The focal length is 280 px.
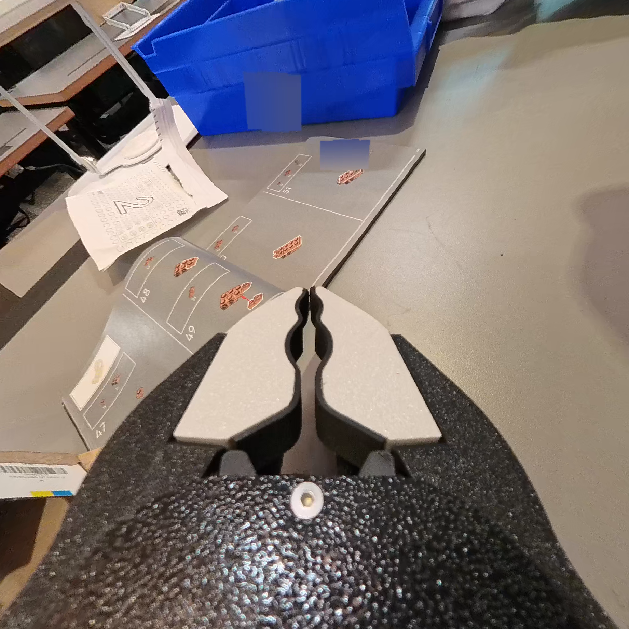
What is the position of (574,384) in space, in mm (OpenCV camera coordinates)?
(124, 34, 134)

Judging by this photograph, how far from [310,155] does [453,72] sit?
0.175m

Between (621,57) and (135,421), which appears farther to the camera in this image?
(621,57)

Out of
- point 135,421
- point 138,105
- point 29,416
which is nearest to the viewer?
point 135,421

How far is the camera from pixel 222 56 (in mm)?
272

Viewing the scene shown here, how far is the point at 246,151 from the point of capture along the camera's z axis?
325 millimetres

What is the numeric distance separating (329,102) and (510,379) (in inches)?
11.85

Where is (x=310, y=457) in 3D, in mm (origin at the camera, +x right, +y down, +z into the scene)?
(-2, 77, 148)

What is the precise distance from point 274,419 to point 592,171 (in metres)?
0.261

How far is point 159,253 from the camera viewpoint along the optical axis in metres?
0.206

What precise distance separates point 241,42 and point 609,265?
1.117 feet

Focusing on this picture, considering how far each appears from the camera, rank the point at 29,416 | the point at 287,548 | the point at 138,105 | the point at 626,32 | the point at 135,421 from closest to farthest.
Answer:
the point at 287,548, the point at 135,421, the point at 29,416, the point at 626,32, the point at 138,105

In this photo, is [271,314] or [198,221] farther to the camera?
[198,221]

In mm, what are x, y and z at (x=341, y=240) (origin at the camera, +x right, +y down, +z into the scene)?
(21, -57, 213)

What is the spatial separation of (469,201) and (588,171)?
74 millimetres

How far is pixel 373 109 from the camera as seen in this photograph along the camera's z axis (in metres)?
0.277

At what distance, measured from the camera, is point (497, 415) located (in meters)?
0.135

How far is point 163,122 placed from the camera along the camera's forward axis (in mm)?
319

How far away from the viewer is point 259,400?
0.235 ft

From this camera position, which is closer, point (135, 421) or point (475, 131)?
point (135, 421)

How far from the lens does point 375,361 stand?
3.32 inches

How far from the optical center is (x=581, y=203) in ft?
0.584

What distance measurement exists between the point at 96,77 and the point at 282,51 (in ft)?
5.183
